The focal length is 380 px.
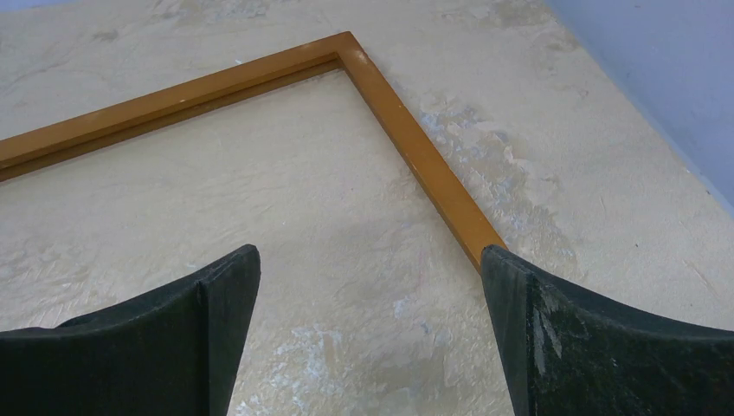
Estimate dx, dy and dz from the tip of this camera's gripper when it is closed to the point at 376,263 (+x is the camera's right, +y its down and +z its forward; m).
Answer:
(0.003, 0.014, 0.072)

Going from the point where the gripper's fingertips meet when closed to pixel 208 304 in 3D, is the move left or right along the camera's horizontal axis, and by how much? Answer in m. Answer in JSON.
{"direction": "left", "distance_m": 0.044}

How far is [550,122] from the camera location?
0.897 feet

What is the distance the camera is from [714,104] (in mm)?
257

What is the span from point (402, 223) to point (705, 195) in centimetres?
19.7

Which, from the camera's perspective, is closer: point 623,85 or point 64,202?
point 64,202

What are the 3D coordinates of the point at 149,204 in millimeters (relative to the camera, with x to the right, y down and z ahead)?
(-149, -7, 247)

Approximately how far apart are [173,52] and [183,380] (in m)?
0.325

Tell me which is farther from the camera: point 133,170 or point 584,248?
point 133,170

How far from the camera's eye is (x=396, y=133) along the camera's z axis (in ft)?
0.850

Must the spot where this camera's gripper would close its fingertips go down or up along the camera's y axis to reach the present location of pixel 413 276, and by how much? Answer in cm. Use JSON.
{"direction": "down", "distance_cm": 2.1}

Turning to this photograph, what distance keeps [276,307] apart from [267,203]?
0.231 ft

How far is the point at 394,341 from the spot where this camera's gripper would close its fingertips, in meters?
0.074

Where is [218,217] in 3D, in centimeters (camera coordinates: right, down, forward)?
(-10.0, 0.2, 24.1)

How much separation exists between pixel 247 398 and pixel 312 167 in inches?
5.70

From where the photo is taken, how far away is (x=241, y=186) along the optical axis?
9.93 inches

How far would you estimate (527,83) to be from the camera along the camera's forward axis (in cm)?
29.4

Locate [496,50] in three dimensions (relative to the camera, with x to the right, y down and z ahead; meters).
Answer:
(0.103, -0.138, 0.314)

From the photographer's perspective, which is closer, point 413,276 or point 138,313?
point 138,313

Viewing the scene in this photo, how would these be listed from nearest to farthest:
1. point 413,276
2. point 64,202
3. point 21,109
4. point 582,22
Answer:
point 413,276 → point 64,202 → point 21,109 → point 582,22

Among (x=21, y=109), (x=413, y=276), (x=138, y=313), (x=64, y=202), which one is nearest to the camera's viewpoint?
(x=138, y=313)

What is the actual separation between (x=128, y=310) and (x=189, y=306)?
0.014 metres

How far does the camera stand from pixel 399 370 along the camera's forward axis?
0.193 meters

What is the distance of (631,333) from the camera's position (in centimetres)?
6.4

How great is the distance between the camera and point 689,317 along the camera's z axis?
202 mm

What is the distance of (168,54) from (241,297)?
0.291m

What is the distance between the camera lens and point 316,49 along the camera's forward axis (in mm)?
295
